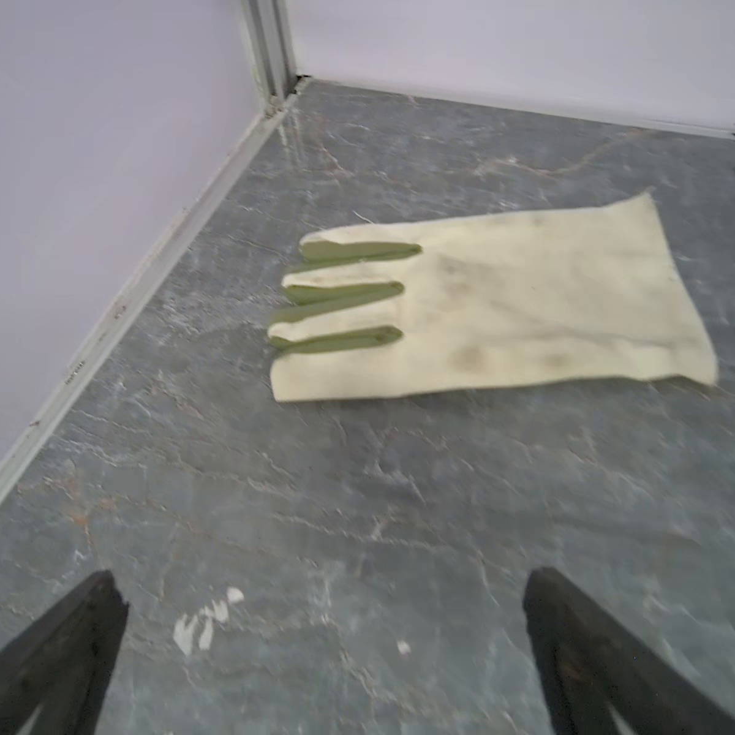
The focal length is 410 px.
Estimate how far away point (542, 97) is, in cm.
35.7
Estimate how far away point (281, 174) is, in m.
0.359
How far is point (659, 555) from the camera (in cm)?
19.2
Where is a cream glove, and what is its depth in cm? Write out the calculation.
Pixel: (516, 305)
Edges: (283, 305), (686, 288)
Span in the image = sqrt((686 - 283)^2 + (305 - 288)^2) = 403 px
True span: about 24.8 cm
Depth = focal length * true span / span in the image = 410 * 24.8 / 403 = 25.2 cm
